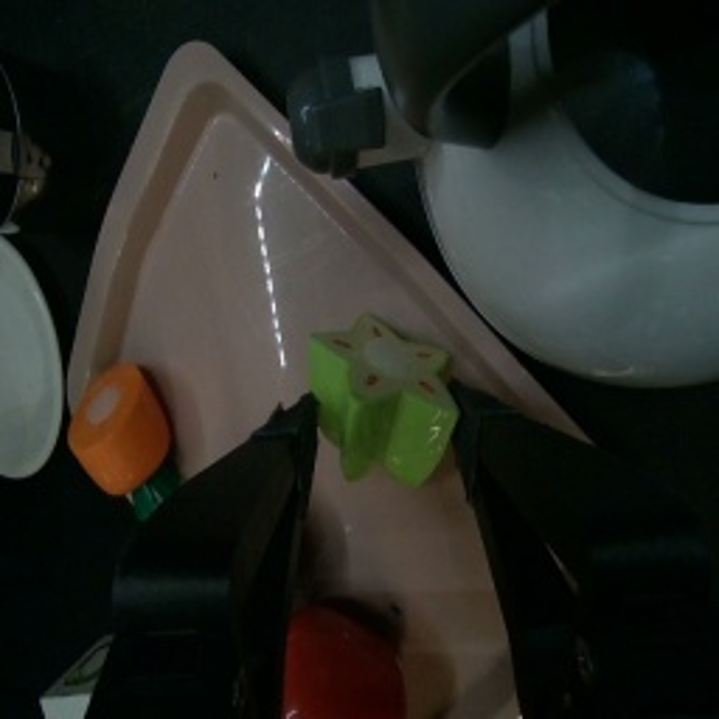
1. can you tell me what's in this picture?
a gripper is holding a toy fruit slice above a tray, with other toy food and some white kitchen items around it on a dark surface.
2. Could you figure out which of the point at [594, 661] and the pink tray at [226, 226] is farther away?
The pink tray at [226, 226]
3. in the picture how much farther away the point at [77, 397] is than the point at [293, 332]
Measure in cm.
About 2.7 cm
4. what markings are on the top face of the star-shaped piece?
it has small reddish-brown seed marks around a pale round centre.
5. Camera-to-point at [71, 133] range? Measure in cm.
About 18.7 cm
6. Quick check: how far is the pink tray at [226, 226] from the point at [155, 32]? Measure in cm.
About 6.6 cm
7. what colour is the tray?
the tray is a pale pink.
